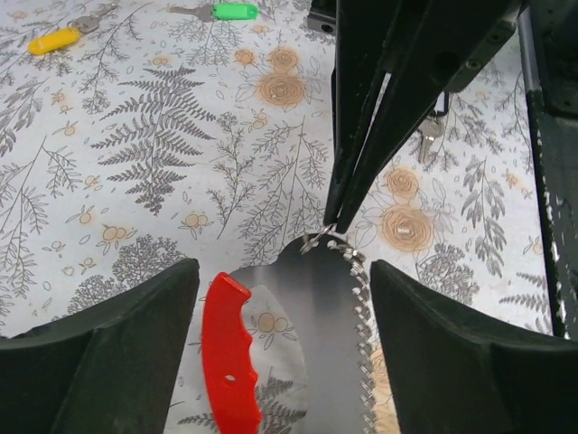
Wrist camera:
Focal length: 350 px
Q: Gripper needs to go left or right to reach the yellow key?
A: left
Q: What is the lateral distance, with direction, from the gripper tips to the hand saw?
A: right by 1.7 cm
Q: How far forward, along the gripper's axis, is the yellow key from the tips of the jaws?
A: 26.1 cm
